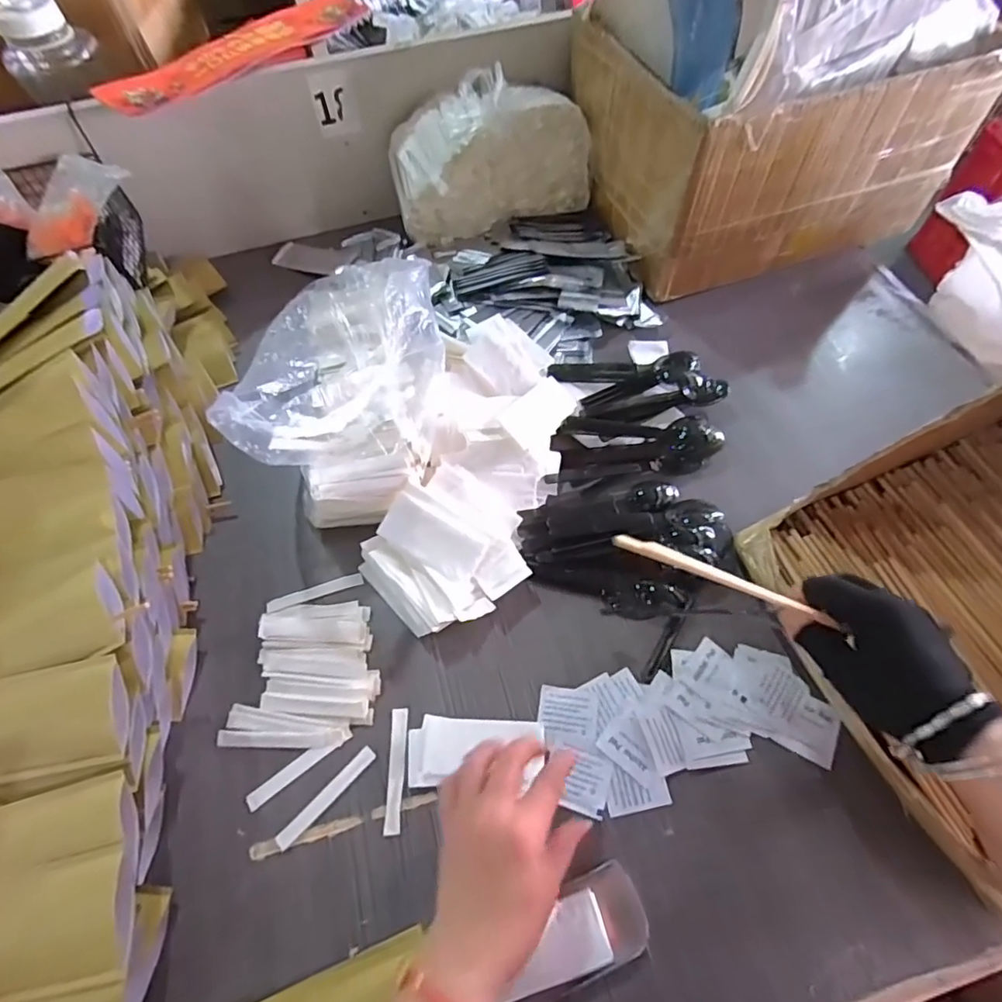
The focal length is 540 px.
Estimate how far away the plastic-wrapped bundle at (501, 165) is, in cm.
71.1
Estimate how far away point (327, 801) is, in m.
0.428
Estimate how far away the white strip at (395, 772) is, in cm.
43.7
